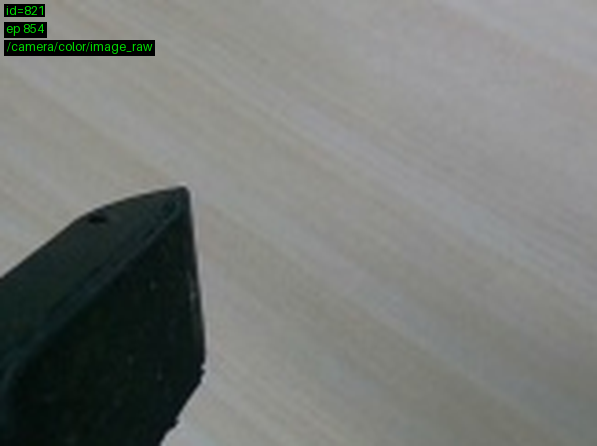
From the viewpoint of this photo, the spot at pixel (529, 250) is 18.4 centimeters away.
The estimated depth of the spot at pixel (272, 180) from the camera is 21.1 centimeters.
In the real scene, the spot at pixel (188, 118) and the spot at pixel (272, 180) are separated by 3.2 centimeters, point to point.
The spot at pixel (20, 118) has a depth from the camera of 24.4 centimeters.
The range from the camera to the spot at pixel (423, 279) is 19.0 centimeters.
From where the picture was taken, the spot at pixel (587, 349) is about 17.2 centimeters away.
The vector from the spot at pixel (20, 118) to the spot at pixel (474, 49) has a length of 12.9 centimeters.
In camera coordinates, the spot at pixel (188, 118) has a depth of 22.6 centimeters.
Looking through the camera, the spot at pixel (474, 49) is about 20.6 centimeters away.
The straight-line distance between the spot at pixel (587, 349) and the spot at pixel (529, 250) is 2.7 centimeters.
